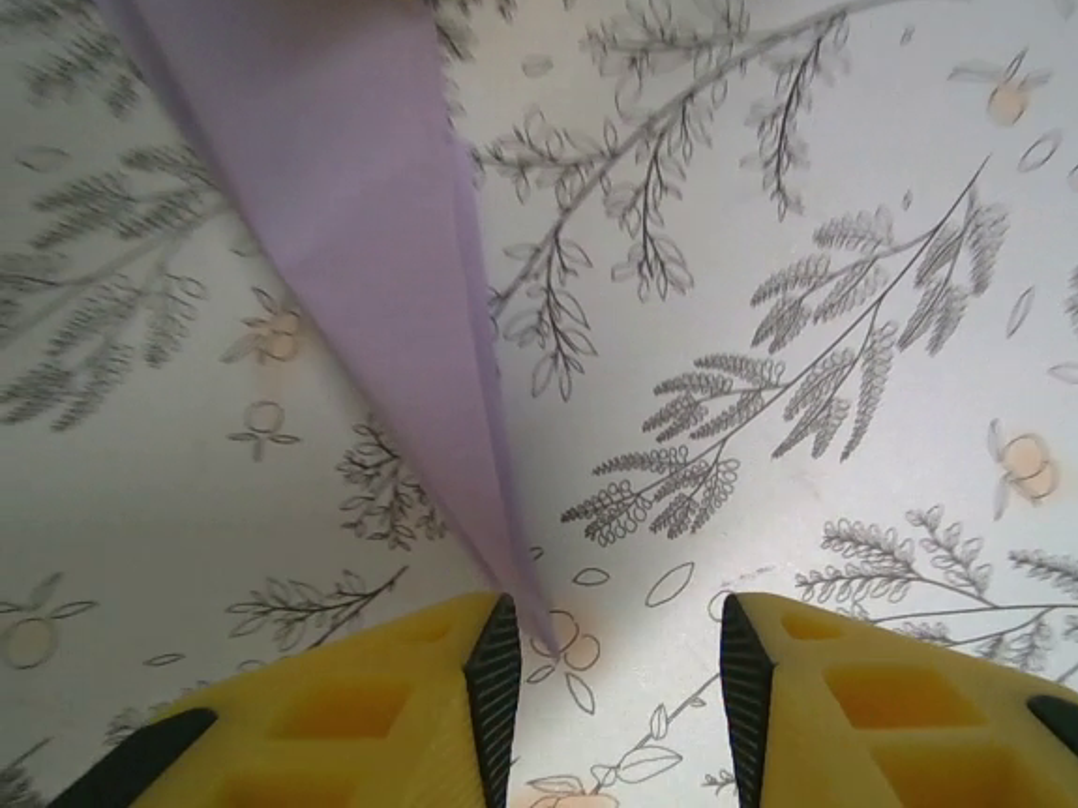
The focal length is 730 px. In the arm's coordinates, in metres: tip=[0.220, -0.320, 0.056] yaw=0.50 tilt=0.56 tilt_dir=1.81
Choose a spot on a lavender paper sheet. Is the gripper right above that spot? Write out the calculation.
Lavender paper sheet: pixel (297, 77)
Where the gripper would land: (583, 565)
Offset right in the image ≈ -0.051 m
Offset up in the image ≈ 0.090 m
Image right, in the arm's axes = (cos(yaw), sin(yaw)) = (cos(0.50), sin(0.50)) = (0.878, 0.479)
Image up, in the arm's axes = (-sin(yaw), cos(yaw)) = (-0.479, 0.878)
Move = offset right × image right + offset up × image up = -0.051 × (0.878, 0.479) + 0.090 × (-0.479, 0.878) = (-0.088, 0.055) m
Target = tip + move = (0.220, -0.320) + (-0.088, 0.055) = (0.132, -0.265) m
Distance to move = √((-0.088)² + 0.055²) = 0.104 m
Lined up (within 0.02 m)? 0.104 ≥ 0.02, so no
